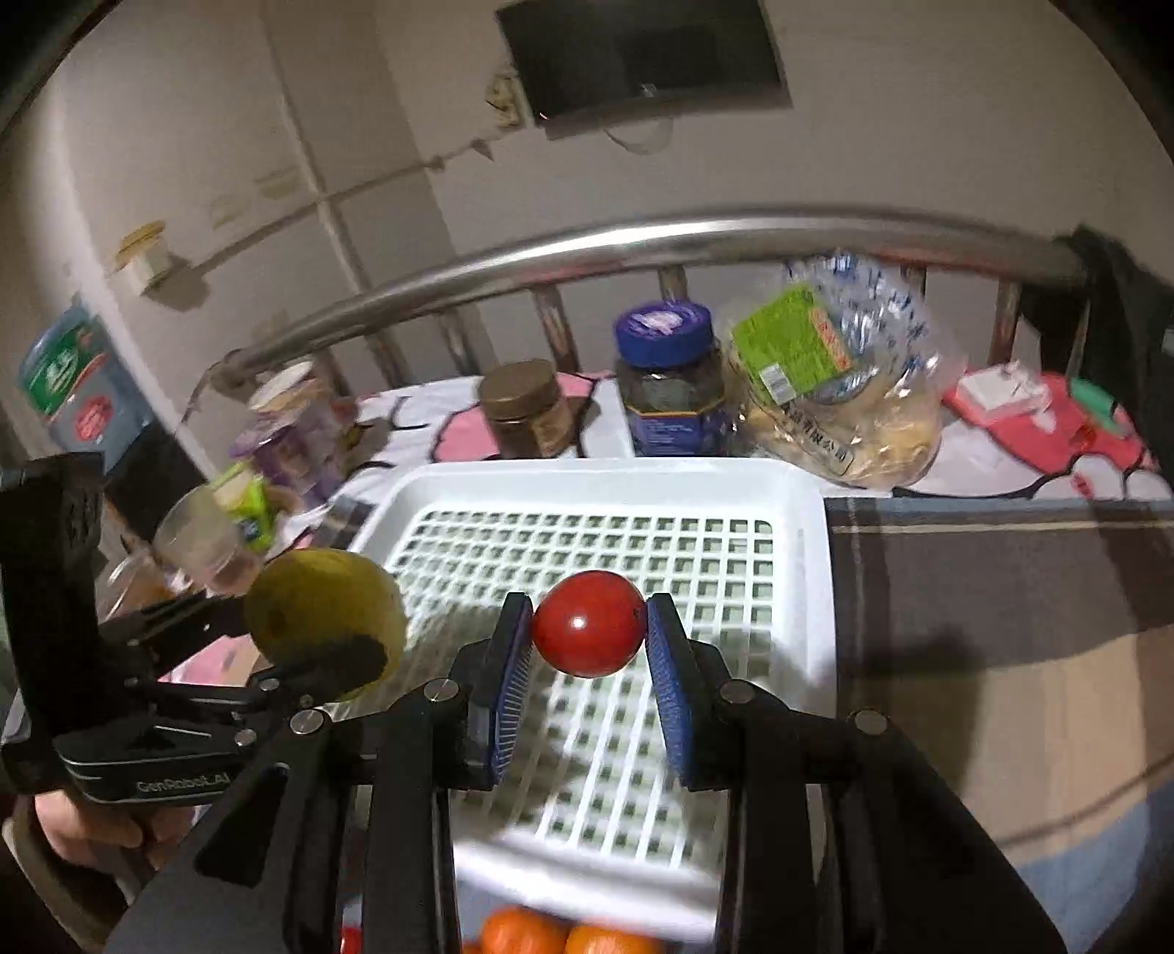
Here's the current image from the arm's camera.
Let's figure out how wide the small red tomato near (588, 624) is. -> ~1.2 inches
